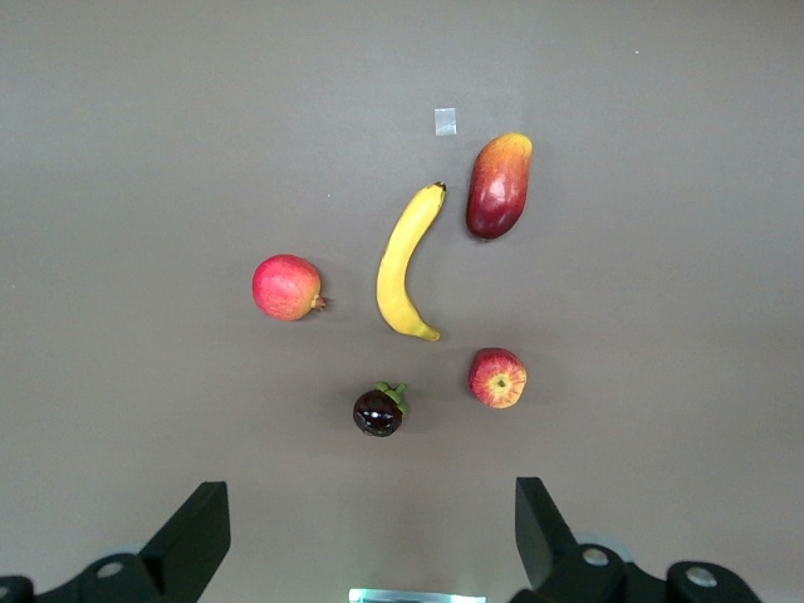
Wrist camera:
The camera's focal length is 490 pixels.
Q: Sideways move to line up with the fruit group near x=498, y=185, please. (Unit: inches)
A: right by 4.3
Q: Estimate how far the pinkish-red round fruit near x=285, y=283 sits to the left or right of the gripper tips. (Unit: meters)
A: left by 0.125
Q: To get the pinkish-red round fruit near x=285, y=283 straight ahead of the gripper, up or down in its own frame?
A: up
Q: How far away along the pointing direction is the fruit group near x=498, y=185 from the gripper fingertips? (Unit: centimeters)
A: 37.8
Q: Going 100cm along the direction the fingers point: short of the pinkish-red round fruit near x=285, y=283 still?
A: no
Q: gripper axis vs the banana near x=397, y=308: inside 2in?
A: yes
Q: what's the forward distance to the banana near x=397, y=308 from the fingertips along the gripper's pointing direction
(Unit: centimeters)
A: 41.7
